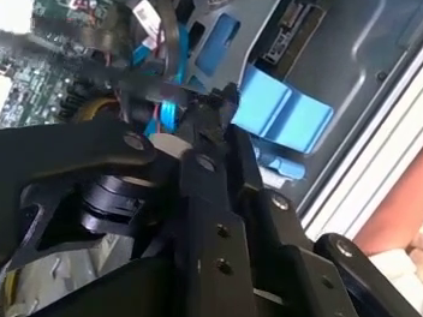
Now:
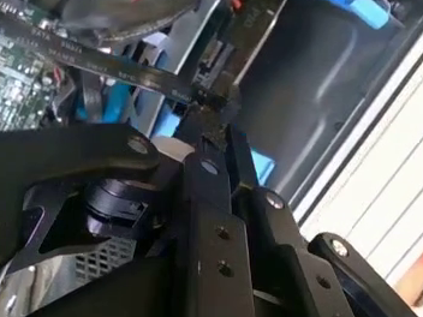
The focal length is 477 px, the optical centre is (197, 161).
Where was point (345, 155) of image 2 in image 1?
[393, 99]
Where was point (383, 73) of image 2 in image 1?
out of view
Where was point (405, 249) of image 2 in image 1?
[373, 190]
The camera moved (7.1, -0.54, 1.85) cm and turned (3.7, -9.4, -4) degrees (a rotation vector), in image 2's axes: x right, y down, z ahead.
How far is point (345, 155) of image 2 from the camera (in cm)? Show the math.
Match in image 1: (393, 99)
Lens distortion: small
With the camera's turn undone = (393, 99) rotated by (-3.7, 9.4, 4) degrees = (494, 144)
Parallax in x = 494 − 345 = 149 px
Pixels from centre = 494 − 197 = 297 px
Depth = (focal length × move right − pixels from centre × move ahead) ÷ parallax = (477 × 7.1 − 297 × 1.85) ÷ 149 = (3386.7 − 549.45) ÷ 149 = 2837.25 ÷ 149 = 19.0 cm
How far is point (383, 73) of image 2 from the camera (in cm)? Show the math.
Match in image 1: out of view, so can't triangulate
Depth ≈ 18.3 cm
